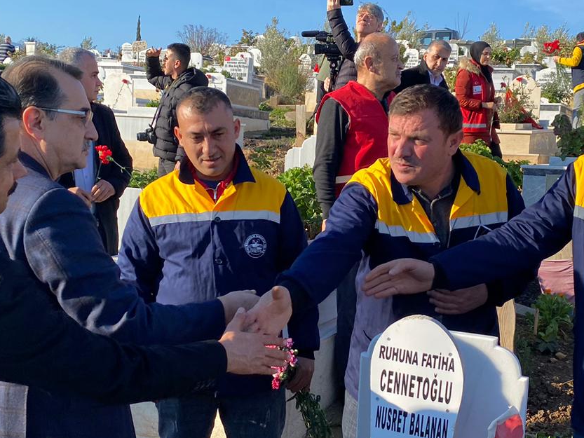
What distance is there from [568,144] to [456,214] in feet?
37.9

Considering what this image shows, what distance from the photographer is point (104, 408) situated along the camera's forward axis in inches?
98.8

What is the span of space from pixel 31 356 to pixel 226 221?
5.12 feet

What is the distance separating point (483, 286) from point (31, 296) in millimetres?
1808

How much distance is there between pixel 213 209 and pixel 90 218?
3.14 feet

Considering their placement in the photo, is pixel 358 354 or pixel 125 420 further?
pixel 358 354

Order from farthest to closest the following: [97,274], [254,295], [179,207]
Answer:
[179,207] > [254,295] > [97,274]

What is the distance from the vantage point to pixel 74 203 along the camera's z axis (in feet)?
7.90

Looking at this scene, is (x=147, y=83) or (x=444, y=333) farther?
(x=147, y=83)

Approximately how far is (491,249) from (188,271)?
3.95ft

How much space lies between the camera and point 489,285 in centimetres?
312

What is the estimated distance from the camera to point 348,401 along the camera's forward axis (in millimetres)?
3191

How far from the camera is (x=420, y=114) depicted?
9.87 feet

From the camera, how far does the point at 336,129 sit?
16.1 feet

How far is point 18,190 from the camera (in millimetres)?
2381

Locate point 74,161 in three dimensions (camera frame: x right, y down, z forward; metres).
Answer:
(-0.69, -0.18, 2.68)

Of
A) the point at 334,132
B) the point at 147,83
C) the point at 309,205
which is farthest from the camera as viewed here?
the point at 147,83

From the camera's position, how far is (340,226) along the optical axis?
10.3 feet

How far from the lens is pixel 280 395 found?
3.41 m

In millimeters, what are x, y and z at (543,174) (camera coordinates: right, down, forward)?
(2831, -496, 9217)

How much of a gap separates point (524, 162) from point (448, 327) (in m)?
9.45

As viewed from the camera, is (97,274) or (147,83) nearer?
(97,274)

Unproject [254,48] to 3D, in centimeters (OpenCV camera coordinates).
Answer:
(-109, -504, 2475)
